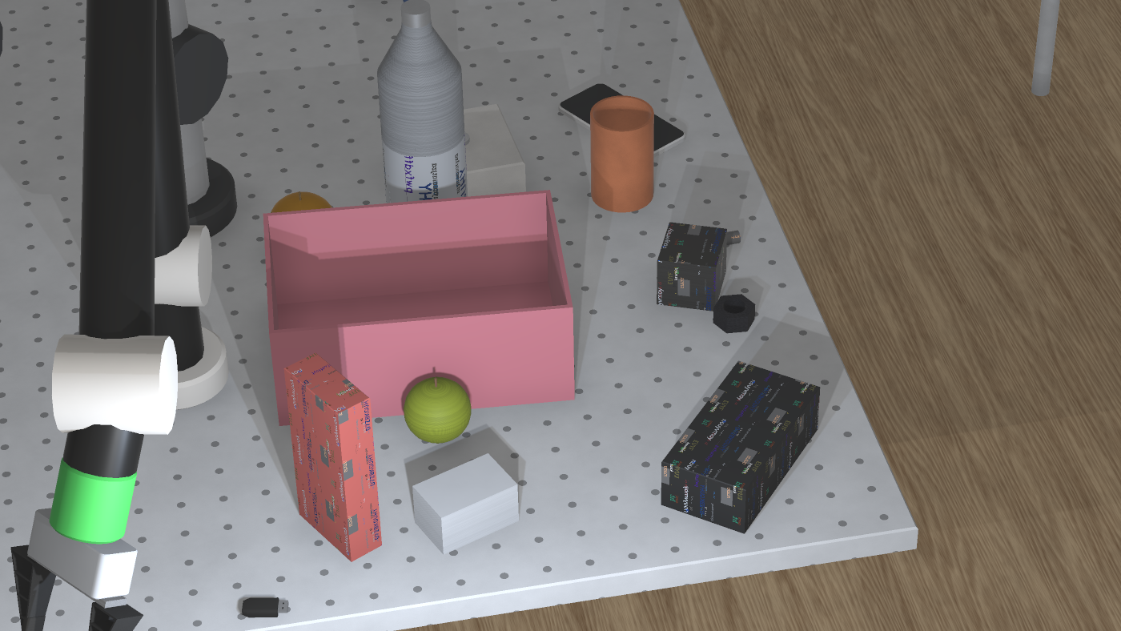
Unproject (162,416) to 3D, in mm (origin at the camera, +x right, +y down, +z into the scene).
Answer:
(-322, 82, 2154)

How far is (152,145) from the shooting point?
2292mm

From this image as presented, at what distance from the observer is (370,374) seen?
265.9cm

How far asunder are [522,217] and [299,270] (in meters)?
0.242

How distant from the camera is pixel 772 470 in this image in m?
2.572

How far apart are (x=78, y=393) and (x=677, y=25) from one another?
1306 millimetres

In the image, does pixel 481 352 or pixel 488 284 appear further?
pixel 488 284

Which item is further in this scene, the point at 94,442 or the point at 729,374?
the point at 729,374

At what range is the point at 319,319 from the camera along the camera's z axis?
281.7 centimetres

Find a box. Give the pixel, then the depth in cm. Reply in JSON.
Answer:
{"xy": [334, 456], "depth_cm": 245.9}

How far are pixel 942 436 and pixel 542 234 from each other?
3.123 ft

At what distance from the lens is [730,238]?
2.901 m

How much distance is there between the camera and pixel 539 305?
9.279ft

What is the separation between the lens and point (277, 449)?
2659mm

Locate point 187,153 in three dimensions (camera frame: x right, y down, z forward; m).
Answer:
(-0.404, -0.176, 2.888)

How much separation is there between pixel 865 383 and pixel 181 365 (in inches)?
49.31

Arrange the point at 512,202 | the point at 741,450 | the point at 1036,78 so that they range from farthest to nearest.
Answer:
the point at 1036,78, the point at 512,202, the point at 741,450

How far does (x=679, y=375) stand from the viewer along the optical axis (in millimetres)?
2739
